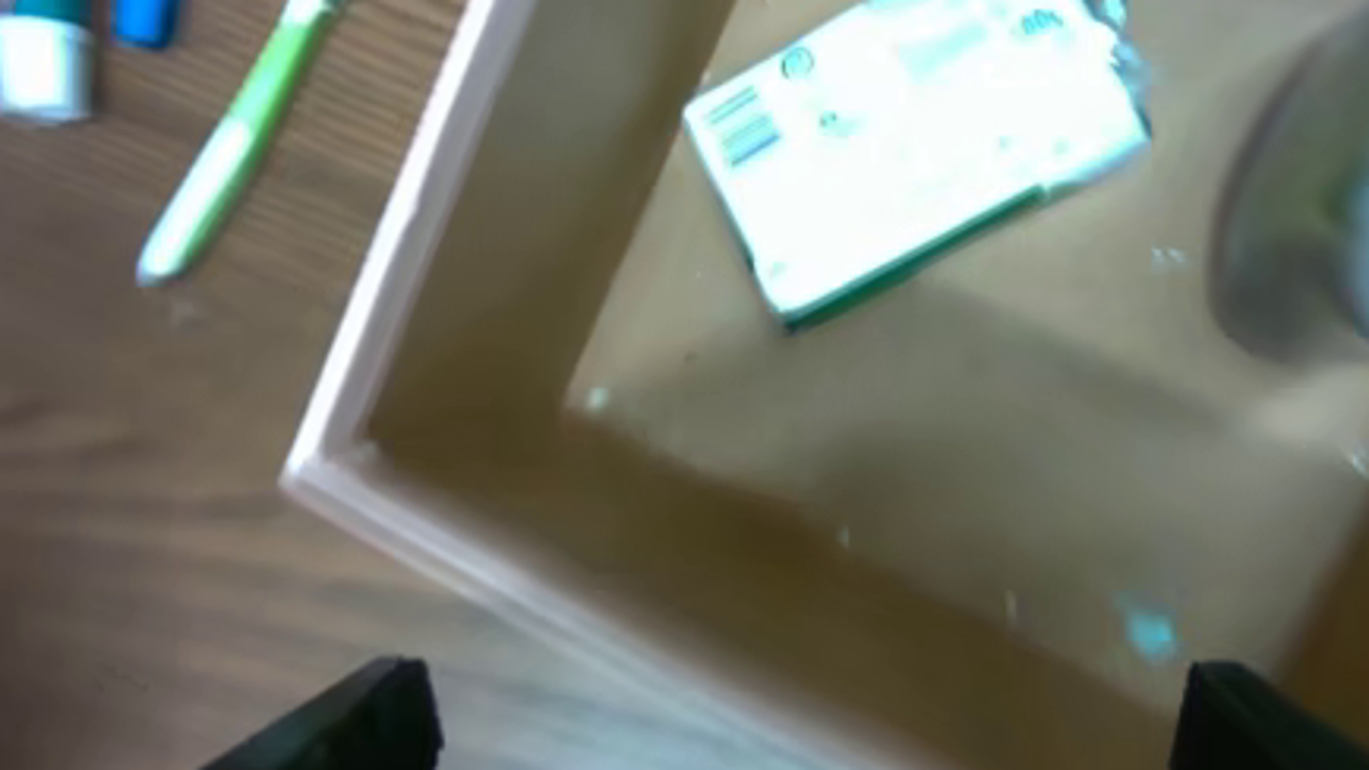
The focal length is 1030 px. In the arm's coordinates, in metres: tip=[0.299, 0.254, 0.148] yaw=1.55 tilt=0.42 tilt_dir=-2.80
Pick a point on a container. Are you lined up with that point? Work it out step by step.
Container: at (906, 525)
Going straight down, the gripper lands at: (893, 471)
Error right in the image: about 0.003 m
Error up in the image: about -0.013 m
Image right, in the arm's axes = (cos(yaw), sin(yaw)) = (cos(1.55), sin(1.55)) = (0.021, 1.000)
Image up, in the arm's axes = (-sin(yaw), cos(yaw)) = (-1.000, 0.021)
Move = error right * image right + error up * image up = 0.003 * (0.021, 1.000) + (-0.013) * (-1.000, 0.021) = (0.013, 0.003) m
Target = tip + move = (0.299, 0.254) + (0.013, 0.003) = (0.312, 0.257) m
Distance to move = sqrt(0.013^2 + 0.003^2) = 0.013 m
Lined up (within 0.02 m)? 0.013 < 0.02, so yes
